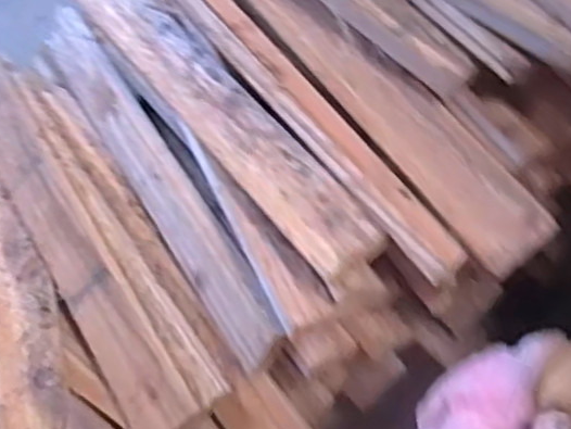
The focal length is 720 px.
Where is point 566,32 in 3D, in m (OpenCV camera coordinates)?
(0.223, -0.145, 0.564)

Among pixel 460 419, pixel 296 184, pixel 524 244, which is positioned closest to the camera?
pixel 460 419

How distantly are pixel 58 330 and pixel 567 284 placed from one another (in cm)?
54.1

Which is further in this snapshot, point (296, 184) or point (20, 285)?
point (20, 285)

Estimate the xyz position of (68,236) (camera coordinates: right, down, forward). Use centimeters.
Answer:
(-22.0, 2.1, 74.2)

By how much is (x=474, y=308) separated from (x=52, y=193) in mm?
445

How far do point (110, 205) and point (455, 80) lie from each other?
1.261 ft

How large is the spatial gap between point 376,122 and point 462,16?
11.4 cm

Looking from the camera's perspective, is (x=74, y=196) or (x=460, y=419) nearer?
(x=460, y=419)

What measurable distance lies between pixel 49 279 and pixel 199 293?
0.170m

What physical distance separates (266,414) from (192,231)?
7.30 inches

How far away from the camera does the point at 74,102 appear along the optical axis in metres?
0.847

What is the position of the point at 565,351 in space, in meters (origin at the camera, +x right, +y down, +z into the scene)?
(0.221, 0.107, 0.574)

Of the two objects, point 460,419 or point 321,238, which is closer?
point 460,419

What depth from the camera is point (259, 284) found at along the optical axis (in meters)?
0.629

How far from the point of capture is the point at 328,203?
23.73 inches

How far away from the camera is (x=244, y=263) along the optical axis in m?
0.647

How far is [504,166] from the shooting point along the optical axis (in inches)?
22.63

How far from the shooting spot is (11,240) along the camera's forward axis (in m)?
0.785

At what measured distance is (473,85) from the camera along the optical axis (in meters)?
0.611

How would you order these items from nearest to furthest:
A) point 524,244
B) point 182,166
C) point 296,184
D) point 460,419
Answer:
1. point 460,419
2. point 524,244
3. point 296,184
4. point 182,166

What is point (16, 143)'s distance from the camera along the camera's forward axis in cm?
79.4

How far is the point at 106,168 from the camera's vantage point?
79.4 centimetres
